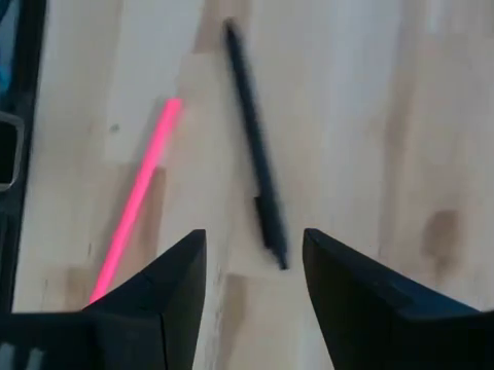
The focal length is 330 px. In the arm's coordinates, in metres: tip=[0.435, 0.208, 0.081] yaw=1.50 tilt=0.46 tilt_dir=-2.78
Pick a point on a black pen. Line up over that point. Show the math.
Black pen: at (263, 189)
Spot straight below the gripper: (276, 227)
Gap right in the picture ~ -0.007 m
Gap up in the picture ~ 0.022 m
Picture right, in the arm's axes = (cos(yaw), sin(yaw)) = (cos(1.50), sin(1.50)) = (0.071, 0.997)
Picture up, in the arm's axes = (-sin(yaw), cos(yaw)) = (-0.997, 0.071)
Move = gap right * picture right + gap up * picture up = -0.007 * (0.071, 0.997) + 0.022 * (-0.997, 0.071) = (-0.022, -0.005) m
Goal = tip + move = (0.435, 0.208) + (-0.022, -0.005) = (0.413, 0.203) m
Length of the move = sqrt((-0.022)**2 + (-0.005)**2) = 0.023 m
Already lined up (within 0.02 m)? 0.023 >= 0.02, so no
